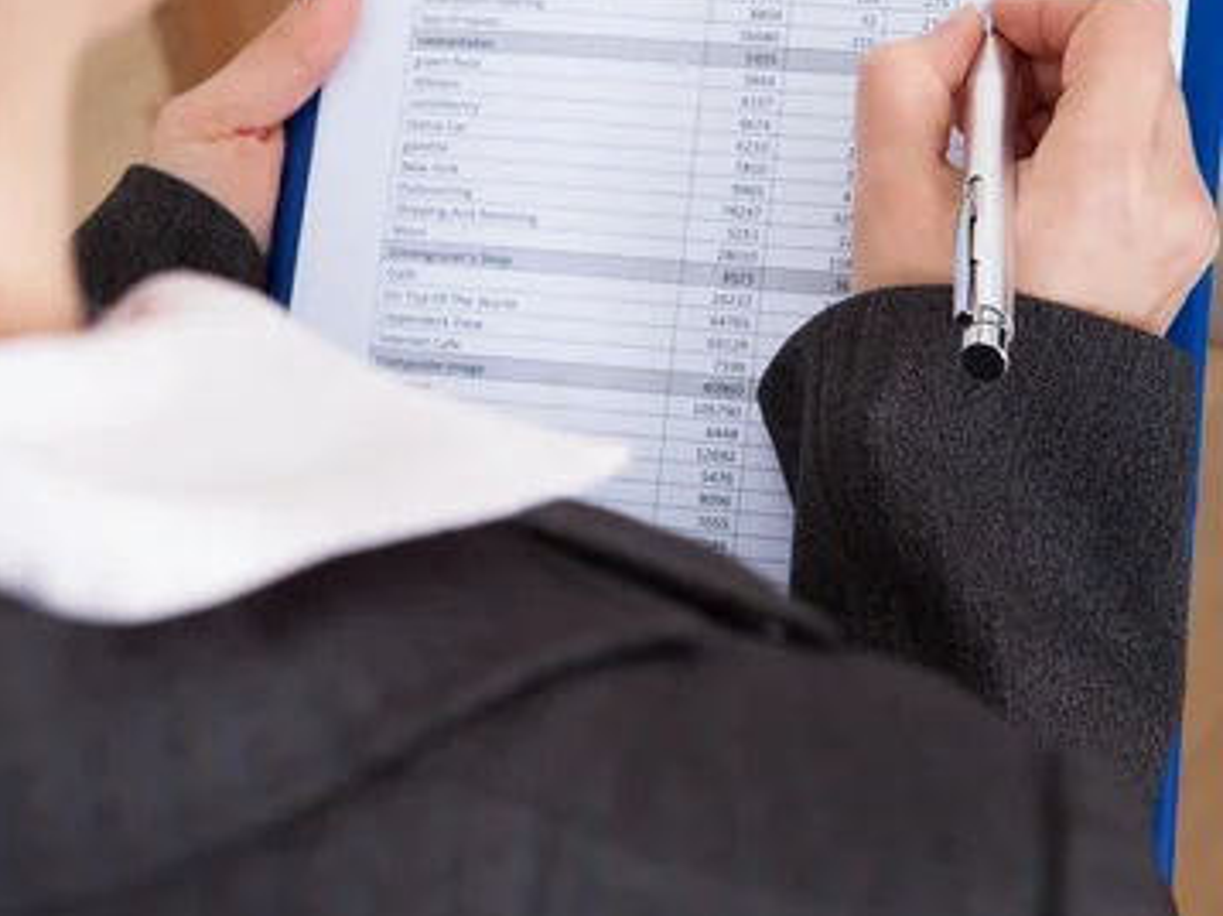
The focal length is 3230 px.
depth of the printed form: 31.6 inches
greater camera distance (the point at 965,596, the point at 777,709): The point at 965,596
range to the pen located at 988,213: 28.0 inches
direct distance the printed form located at 684,32–the point at 623,138: 1.2 inches
the pen located at 988,213 distance from the point at 777,709: 7.5 inches
